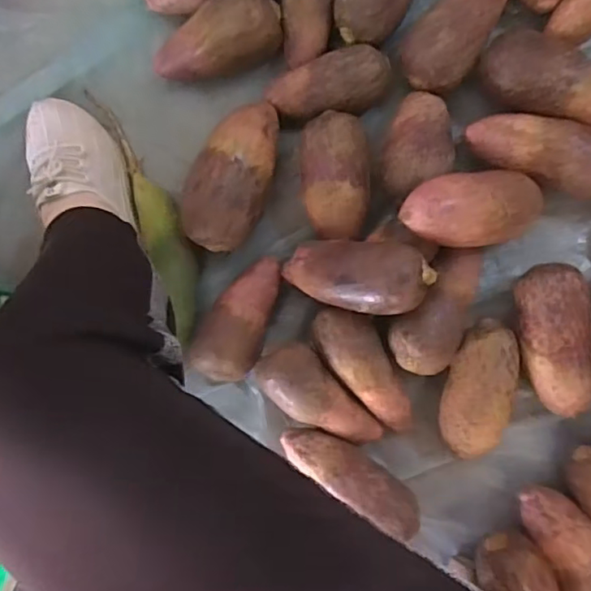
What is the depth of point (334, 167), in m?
0.56
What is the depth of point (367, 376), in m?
0.57
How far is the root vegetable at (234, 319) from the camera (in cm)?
60.8
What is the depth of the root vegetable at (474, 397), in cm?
58.5
